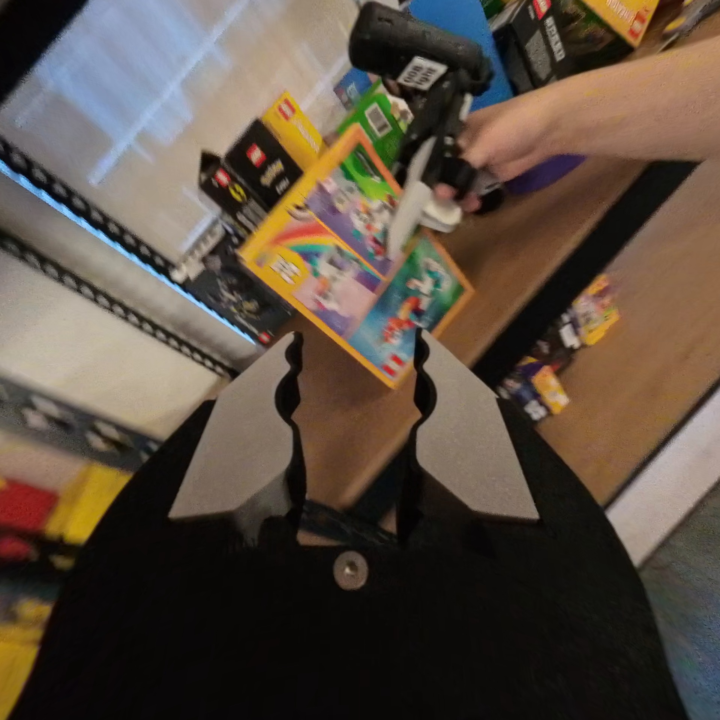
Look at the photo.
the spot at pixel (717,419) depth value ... 37 in
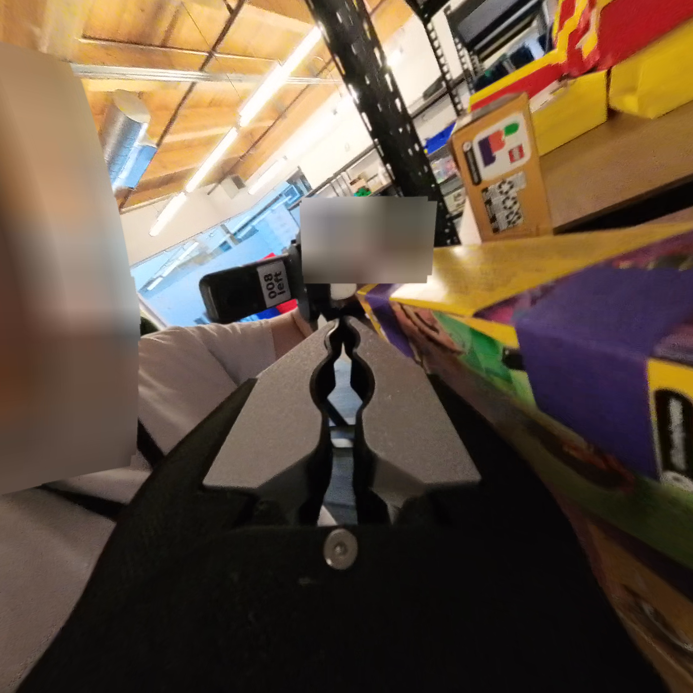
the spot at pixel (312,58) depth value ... 178 in
